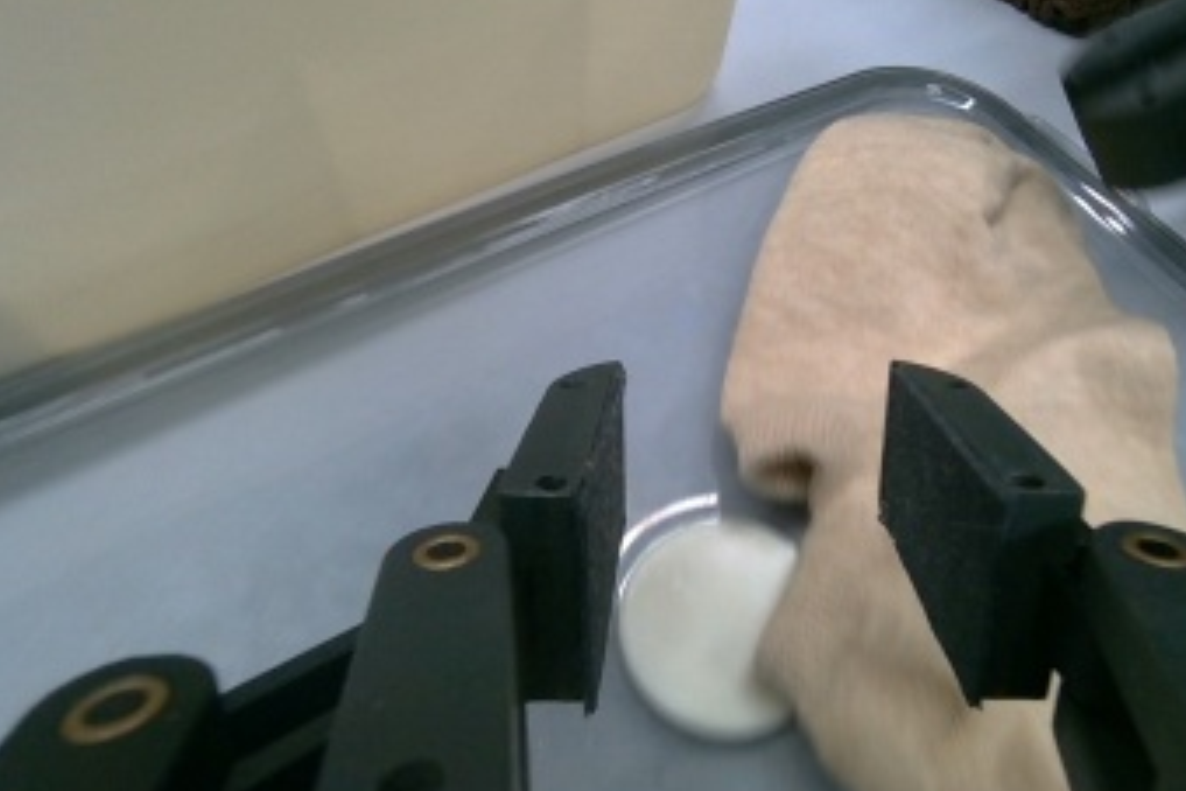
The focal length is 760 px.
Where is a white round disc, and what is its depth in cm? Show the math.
Location: (708, 621)
Endpoints: (699, 736), (709, 519)
Apparent size = sqrt((709 - 699)^2 + (736 - 519)^2) = 217 px
Real size ≈ 3.5 cm
Distance from the camera = focal length * real size / apparent size = 760 * 3.5 / 217 = 12.3 cm
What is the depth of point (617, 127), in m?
0.188
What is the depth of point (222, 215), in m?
0.137
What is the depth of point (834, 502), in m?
0.123
